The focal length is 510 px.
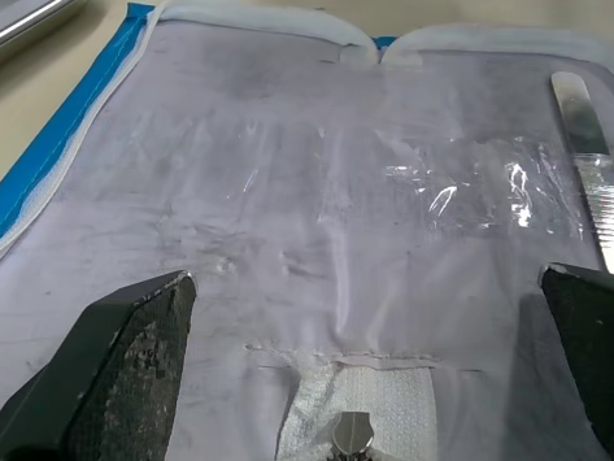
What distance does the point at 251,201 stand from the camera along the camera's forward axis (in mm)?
133

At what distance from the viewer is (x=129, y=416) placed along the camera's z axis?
0.068 m

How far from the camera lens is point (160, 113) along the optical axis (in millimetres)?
160

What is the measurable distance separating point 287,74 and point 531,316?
0.367ft

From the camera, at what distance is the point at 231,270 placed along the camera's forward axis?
0.390 feet

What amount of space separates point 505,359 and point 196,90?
0.124m

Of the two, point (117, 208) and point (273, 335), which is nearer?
point (273, 335)

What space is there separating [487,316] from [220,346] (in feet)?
0.184

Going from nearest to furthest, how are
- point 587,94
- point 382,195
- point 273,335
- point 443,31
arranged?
point 273,335 → point 382,195 → point 587,94 → point 443,31

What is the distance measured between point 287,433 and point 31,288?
0.066 meters

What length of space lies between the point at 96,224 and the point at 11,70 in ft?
0.330

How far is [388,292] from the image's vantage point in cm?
11.2

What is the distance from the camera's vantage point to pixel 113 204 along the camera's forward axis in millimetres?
133

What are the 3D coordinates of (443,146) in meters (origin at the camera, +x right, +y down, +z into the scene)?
(0.039, -0.024, 0.144)

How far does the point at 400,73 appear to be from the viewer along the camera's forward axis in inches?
6.80

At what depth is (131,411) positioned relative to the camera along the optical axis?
0.069 metres

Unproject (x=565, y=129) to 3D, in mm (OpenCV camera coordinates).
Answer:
(76, -30, 149)

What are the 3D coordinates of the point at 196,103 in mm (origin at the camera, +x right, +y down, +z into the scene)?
(-35, -40, 163)

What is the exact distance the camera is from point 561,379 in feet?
0.314

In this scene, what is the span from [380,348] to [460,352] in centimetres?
1.6

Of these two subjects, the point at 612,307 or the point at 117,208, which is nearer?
the point at 612,307

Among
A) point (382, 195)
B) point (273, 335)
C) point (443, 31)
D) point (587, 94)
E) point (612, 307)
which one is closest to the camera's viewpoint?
point (612, 307)

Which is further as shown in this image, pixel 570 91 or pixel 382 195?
pixel 570 91
